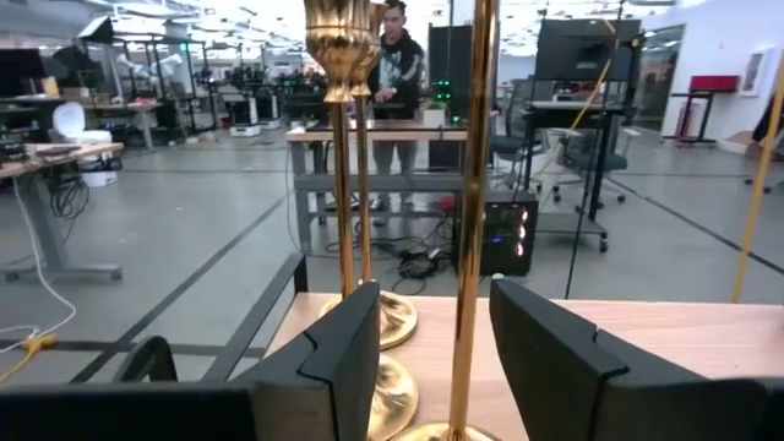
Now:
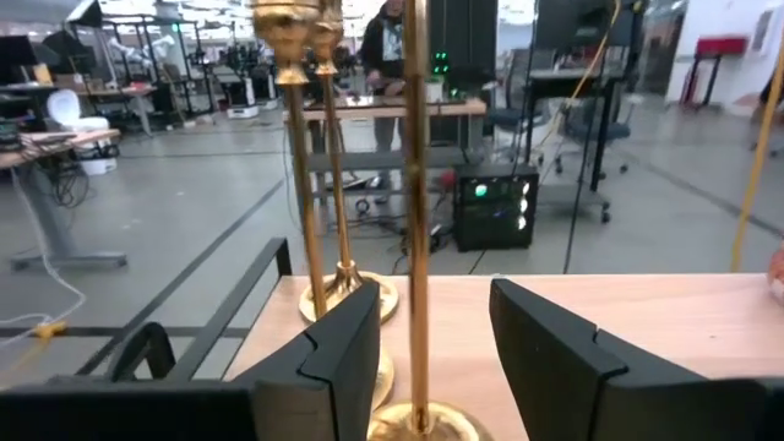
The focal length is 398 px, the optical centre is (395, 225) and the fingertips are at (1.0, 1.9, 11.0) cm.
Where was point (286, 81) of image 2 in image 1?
[335, 99]
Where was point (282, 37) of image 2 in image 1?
[336, 57]
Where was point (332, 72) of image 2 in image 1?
[365, 94]
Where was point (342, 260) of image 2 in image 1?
[363, 277]
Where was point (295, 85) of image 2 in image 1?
[344, 103]
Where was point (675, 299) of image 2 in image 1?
[691, 327]
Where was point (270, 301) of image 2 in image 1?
[286, 318]
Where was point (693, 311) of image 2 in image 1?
[709, 340]
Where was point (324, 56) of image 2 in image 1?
[359, 79]
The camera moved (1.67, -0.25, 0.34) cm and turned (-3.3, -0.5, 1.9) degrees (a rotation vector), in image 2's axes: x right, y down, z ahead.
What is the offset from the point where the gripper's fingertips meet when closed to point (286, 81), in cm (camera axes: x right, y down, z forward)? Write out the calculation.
In image 1: (335, 99)
Lens distortion: small
Without the rotation = (335, 99) rotated by (3.3, 0.5, -1.9) degrees = (333, 76)
Disparity in x = 333 - 286 = 47 px
Pixels from centre = 333 - 395 = -62 px
Depth = (focal length × move right - pixels from centre × move ahead) / disparity = (398 × 1.67 - (-62) × 0.34) / 47 = (664.66 - (-21.08)) / 47 = 685.74 / 47 = 14.6 cm
Right of the camera = (x - centre x) × depth / focal length = (286 - 395) × 14.6 / 398 = -4.0 cm
Down from the camera = (y - centre y) × depth / focal length = (81 - 225) × 14.6 / 398 = -5.3 cm
Offset = (right, down, depth) - fingertips = (-4.0, -5.3, 14.6) - (1.0, 1.9, 11.0) = (-5.0, -7.2, 3.6) cm
Between the fingers? no
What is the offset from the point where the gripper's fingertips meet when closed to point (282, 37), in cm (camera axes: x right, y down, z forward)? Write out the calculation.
In image 1: (336, 57)
Lens distortion: small
Without the rotation = (336, 57) rotated by (3.3, 0.5, -1.9) degrees = (332, 32)
Disparity in x = 332 - 282 = 50 px
Pixels from centre = 332 - 395 = -63 px
Depth = (focal length × move right - pixels from centre × move ahead) / disparity = (398 × 1.67 - (-63) × 0.34) / 50 = (664.66 - (-21.42)) / 50 = 686.08 / 50 = 13.7 cm
Right of the camera = (x - centre x) × depth / focal length = (282 - 395) × 13.7 / 398 = -3.9 cm
Down from the camera = (y - centre y) × depth / focal length = (37 - 225) × 13.7 / 398 = -6.5 cm
Offset = (right, down, depth) - fingertips = (-3.9, -6.5, 13.7) - (1.0, 1.9, 11.0) = (-4.9, -8.4, 2.7) cm
Between the fingers? no
